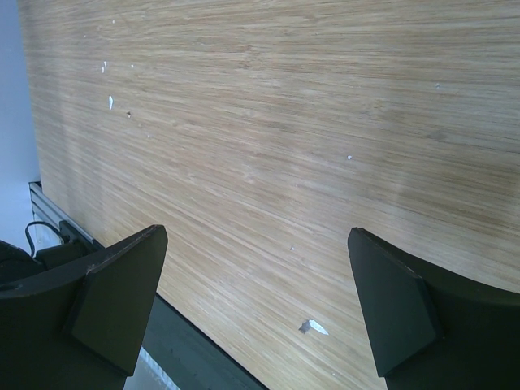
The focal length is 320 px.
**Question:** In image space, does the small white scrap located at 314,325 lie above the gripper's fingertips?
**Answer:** No.

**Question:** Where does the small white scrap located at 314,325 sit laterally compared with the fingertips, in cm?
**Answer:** 4.3 centimeters to the right.

